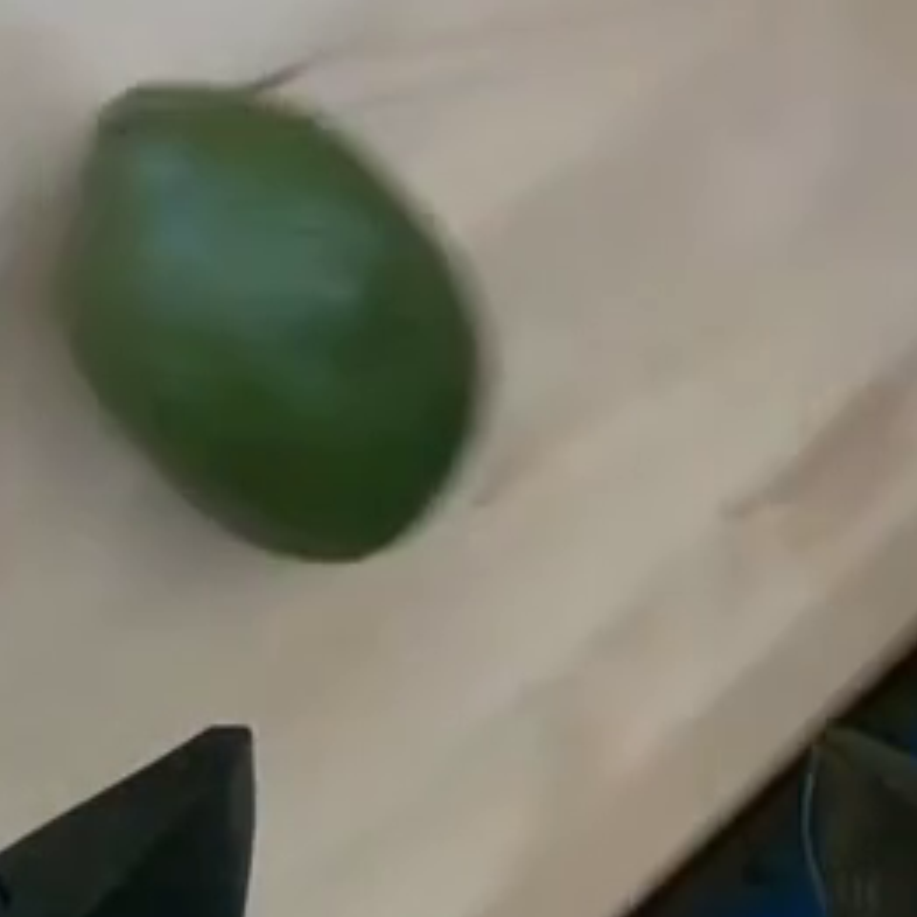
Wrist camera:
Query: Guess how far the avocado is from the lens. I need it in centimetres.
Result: Approximately 14.1 cm
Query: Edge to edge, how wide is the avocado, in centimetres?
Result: Approximately 4.7 cm
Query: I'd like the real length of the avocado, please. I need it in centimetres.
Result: Approximately 6.7 cm
